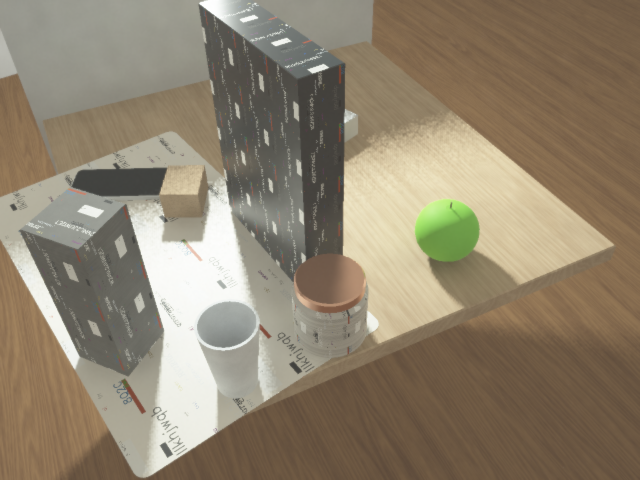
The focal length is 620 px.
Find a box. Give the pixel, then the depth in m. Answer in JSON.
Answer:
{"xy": [184, 191], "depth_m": 0.885}

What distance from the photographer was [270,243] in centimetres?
82.6

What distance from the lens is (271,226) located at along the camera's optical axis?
79.7 cm

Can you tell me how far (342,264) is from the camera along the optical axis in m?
0.70

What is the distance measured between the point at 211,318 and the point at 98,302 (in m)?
0.12

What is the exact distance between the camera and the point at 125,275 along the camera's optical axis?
0.65 metres

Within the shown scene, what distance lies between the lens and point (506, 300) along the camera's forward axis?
810 mm

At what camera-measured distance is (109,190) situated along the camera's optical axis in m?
0.95

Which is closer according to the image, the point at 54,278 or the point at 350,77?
the point at 54,278

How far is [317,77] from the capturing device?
59.0 centimetres

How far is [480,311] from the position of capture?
797 mm

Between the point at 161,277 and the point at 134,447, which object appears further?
the point at 161,277

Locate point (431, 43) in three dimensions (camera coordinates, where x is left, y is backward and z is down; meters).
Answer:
(-0.584, -3.263, -1.029)

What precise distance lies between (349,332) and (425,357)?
46.52 inches

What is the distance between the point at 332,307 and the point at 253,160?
21.5cm

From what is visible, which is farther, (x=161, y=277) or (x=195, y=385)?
(x=161, y=277)

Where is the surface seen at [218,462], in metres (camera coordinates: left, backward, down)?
(0.260, -1.593, 0.569)

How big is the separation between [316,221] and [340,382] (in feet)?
3.72
